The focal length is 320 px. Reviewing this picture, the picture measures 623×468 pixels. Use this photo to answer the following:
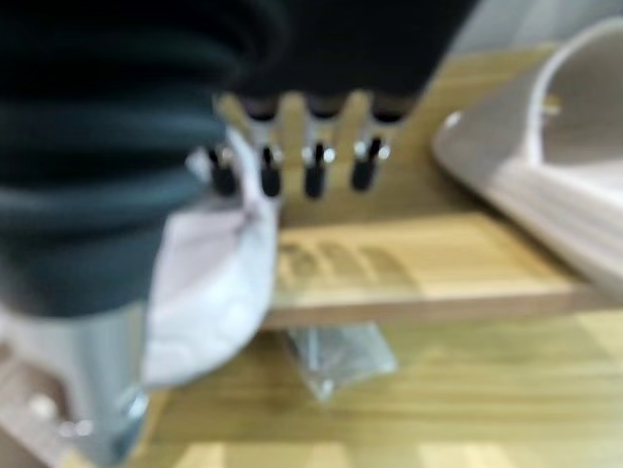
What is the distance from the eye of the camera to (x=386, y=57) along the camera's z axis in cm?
7.8

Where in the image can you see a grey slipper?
[208, 275]

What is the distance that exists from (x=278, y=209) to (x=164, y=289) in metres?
0.113

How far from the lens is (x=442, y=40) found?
0.075 meters

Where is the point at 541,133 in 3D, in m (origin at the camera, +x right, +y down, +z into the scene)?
(0.159, -0.070, 0.233)

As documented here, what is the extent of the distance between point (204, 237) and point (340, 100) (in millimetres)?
101

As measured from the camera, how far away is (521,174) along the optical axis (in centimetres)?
16.3

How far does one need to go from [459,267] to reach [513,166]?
2.46 inches

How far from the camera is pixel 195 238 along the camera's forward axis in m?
0.168

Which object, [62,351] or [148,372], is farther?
[148,372]

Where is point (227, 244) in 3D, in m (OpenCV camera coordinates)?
(-0.041, 0.005, 0.156)

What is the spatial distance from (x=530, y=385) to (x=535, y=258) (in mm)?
206

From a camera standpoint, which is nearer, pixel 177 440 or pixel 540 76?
pixel 540 76

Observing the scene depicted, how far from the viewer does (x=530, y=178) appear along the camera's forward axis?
15.8cm

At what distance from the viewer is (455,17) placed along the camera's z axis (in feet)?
0.232

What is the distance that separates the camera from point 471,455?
241mm

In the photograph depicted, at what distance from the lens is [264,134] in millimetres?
127

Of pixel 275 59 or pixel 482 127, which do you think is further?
pixel 482 127
